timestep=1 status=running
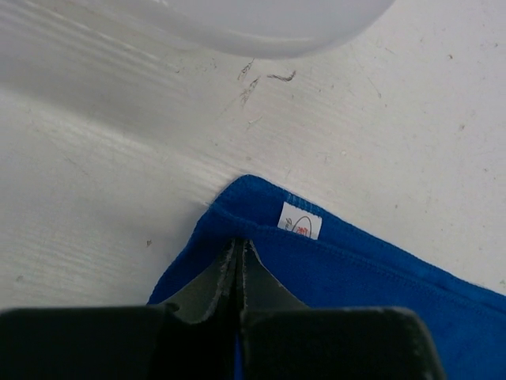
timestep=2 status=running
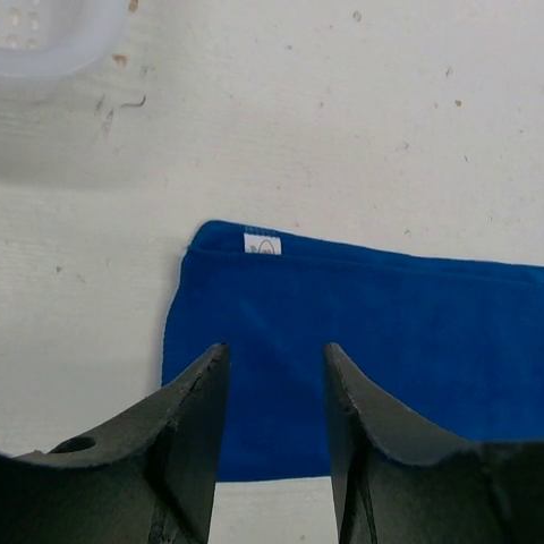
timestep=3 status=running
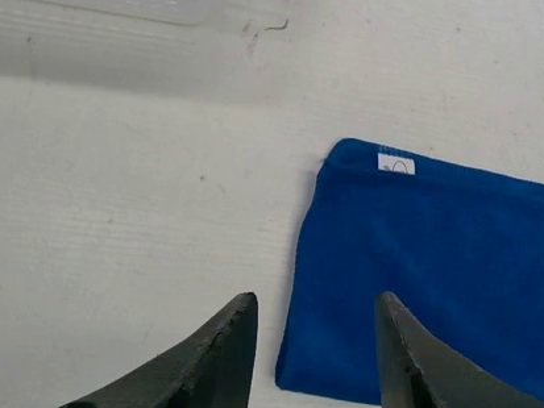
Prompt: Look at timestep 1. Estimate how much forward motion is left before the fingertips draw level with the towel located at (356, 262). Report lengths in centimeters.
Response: Roughly 0.6cm ahead of the tips.

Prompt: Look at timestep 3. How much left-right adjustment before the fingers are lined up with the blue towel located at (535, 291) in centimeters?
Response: It comes to 13.3cm right.

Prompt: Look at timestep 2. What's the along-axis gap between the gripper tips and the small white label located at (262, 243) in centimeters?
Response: Around 12.8cm forward.

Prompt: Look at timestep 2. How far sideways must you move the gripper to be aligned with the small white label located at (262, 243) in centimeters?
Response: It comes to 1.6cm left.

